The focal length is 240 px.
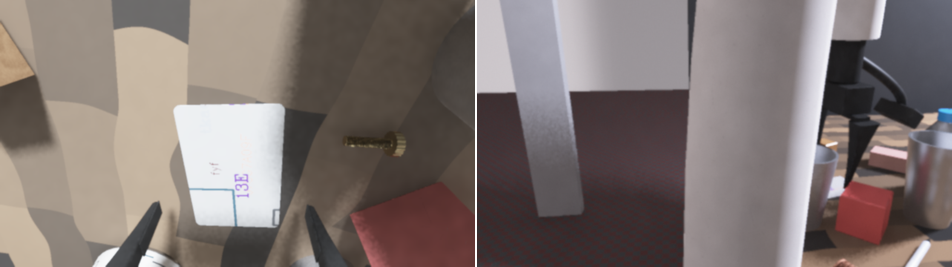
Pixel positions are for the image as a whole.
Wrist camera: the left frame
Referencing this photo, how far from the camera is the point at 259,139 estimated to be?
0.121m

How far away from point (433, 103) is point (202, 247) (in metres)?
0.162

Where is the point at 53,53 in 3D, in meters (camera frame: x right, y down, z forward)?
(-0.084, -0.037, 0.107)

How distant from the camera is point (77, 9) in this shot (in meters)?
0.097

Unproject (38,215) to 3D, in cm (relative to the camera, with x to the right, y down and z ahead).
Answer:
(-14.1, 5.8, 16.7)

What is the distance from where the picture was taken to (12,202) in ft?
0.531

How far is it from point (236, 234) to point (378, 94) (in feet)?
0.395

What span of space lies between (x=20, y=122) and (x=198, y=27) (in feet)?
0.369

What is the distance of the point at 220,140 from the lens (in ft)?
0.402

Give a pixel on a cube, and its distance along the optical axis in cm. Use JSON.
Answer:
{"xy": [418, 230], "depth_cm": 11.3}

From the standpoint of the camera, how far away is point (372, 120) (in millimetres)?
111

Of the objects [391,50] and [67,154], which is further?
[67,154]

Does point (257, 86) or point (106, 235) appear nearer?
point (257, 86)

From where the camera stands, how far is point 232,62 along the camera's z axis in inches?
4.05

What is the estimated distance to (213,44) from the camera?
0.328 ft

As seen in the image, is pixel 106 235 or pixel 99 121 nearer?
pixel 99 121

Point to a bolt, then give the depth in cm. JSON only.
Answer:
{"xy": [389, 143], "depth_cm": 10.8}

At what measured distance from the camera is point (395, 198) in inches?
5.20

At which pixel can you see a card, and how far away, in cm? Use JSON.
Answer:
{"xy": [233, 161], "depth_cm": 12.9}

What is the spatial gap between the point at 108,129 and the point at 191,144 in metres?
0.045
